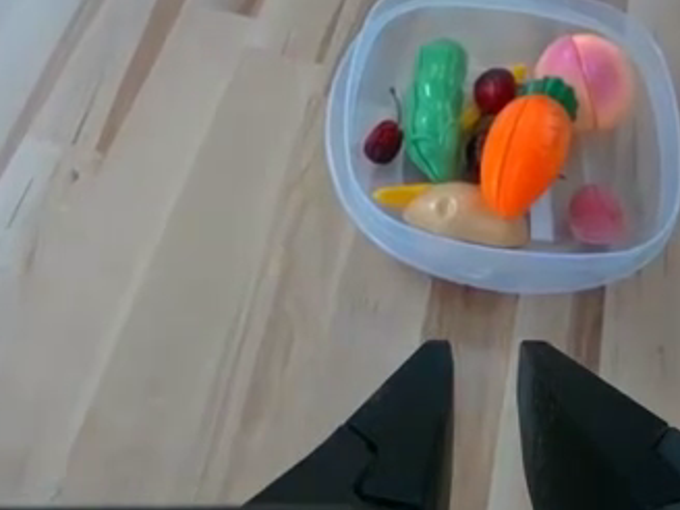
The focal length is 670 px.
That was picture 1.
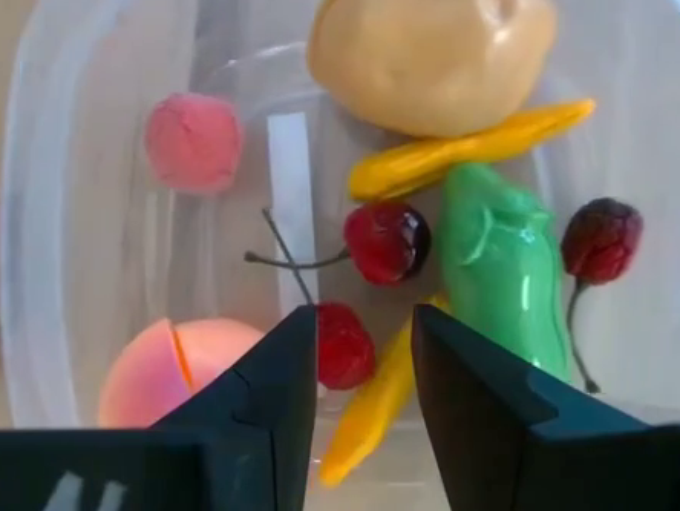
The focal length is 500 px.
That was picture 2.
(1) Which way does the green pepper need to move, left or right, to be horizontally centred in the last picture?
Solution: left
